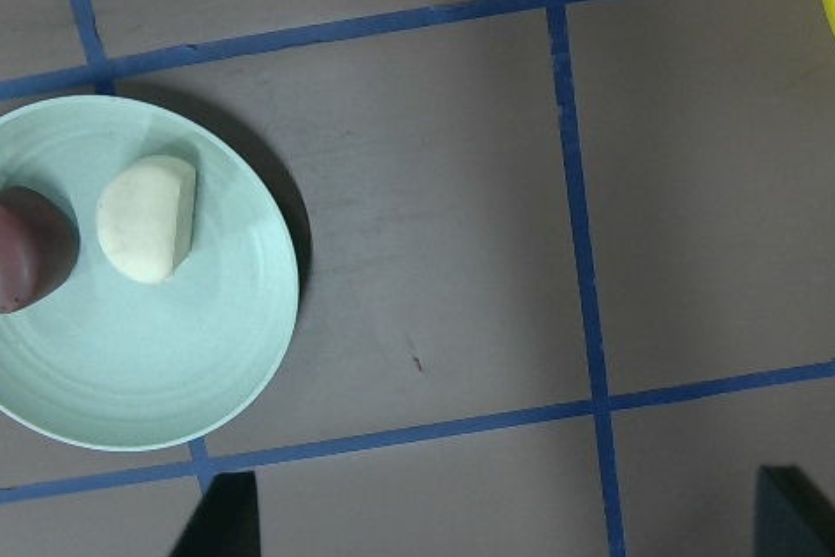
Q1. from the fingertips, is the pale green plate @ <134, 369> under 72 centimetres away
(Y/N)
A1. Y.

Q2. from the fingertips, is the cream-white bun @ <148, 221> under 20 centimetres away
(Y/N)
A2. N.

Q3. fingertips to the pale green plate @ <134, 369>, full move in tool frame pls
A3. Left 18.6 centimetres, down 7.3 centimetres and forward 29.9 centimetres.

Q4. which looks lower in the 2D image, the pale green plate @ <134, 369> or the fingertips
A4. The fingertips.

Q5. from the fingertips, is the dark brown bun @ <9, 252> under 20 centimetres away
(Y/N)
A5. N.

